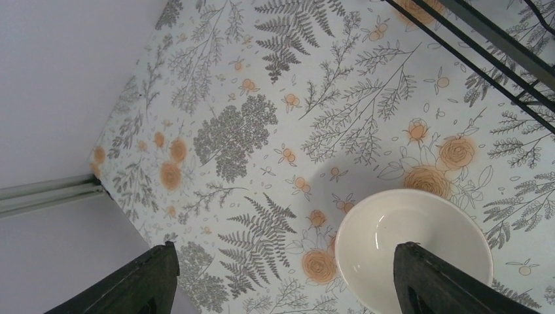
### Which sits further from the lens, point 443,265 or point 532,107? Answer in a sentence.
It's point 532,107.

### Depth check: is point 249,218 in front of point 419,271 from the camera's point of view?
No

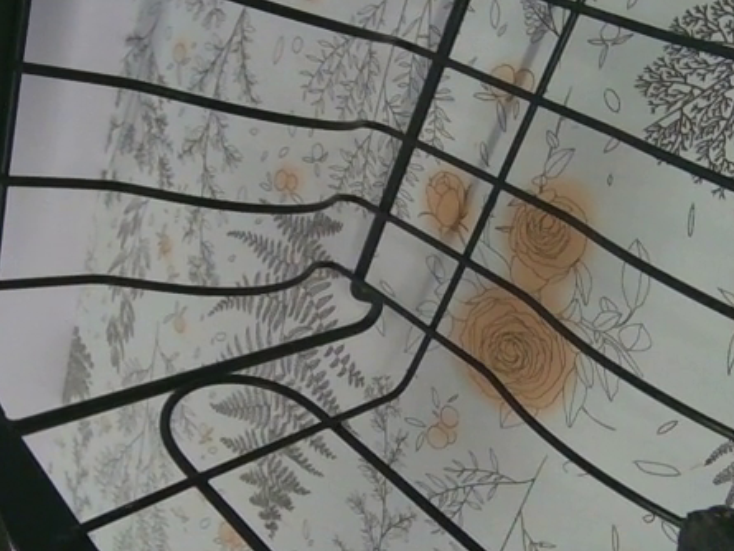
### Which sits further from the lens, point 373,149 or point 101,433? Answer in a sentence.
It's point 101,433.

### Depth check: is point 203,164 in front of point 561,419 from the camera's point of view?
No

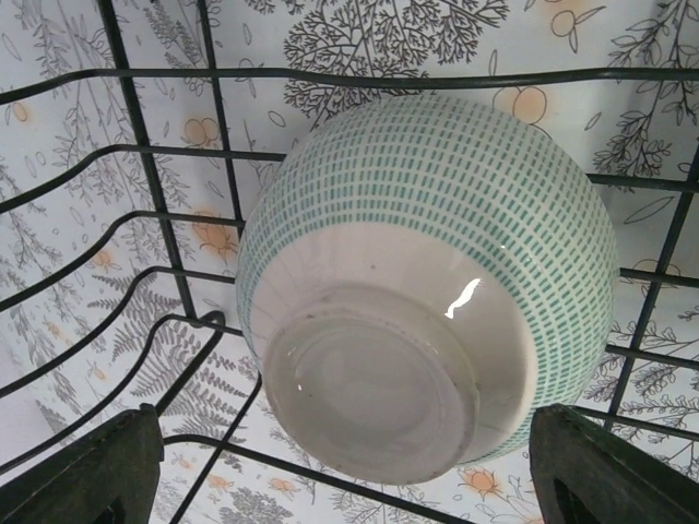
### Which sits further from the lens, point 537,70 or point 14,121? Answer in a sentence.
It's point 14,121.

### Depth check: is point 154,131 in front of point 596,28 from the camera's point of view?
No

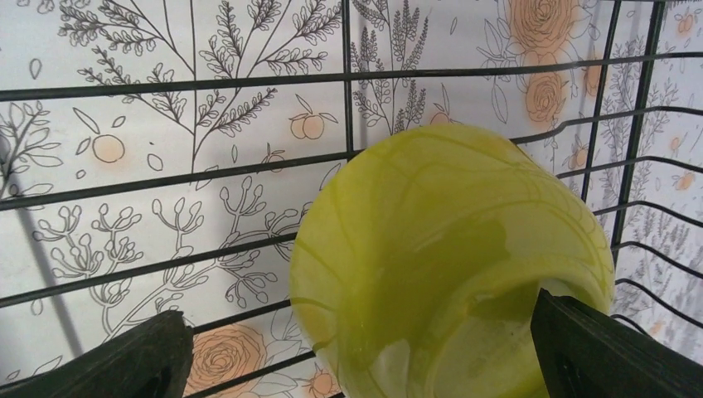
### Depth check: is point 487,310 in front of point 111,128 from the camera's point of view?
Yes

